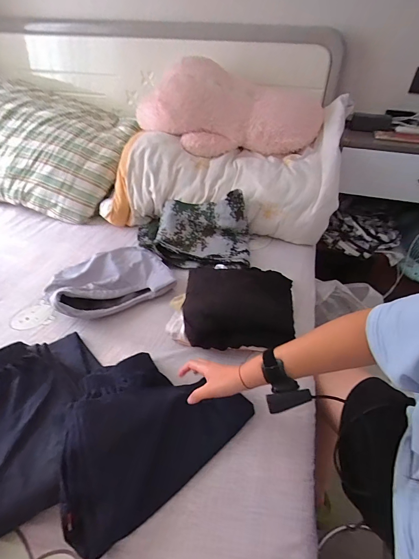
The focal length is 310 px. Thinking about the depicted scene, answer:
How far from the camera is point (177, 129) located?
114.3 centimetres

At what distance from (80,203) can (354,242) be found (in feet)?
3.542

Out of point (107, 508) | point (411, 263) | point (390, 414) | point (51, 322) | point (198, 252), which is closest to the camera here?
point (107, 508)

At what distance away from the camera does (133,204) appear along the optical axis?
110.7cm

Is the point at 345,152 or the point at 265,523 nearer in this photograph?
the point at 265,523

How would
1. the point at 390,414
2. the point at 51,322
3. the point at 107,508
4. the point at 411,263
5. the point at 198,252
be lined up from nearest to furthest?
1. the point at 107,508
2. the point at 390,414
3. the point at 51,322
4. the point at 198,252
5. the point at 411,263

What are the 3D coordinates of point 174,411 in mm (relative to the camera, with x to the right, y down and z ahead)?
(-64, 245, 568)

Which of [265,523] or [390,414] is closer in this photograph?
[265,523]

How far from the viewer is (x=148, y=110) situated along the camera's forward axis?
112.5cm

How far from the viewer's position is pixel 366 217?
140.5cm

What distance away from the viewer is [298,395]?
0.486 meters

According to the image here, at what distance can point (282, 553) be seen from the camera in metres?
0.447

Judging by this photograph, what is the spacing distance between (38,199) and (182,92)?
64.4 centimetres

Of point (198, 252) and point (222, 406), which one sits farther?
point (198, 252)

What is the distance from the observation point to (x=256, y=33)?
1.359 meters

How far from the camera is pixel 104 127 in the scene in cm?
125.5

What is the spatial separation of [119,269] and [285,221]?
57.4 centimetres

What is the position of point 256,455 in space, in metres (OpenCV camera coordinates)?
(0.084, 0.316, 0.551)

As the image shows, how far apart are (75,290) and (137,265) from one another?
0.647ft

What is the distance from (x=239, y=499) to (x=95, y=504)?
8.72 inches

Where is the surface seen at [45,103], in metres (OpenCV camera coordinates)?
(-0.681, -0.730, 1.276)

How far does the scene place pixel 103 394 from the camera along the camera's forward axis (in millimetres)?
549

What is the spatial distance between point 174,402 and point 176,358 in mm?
136
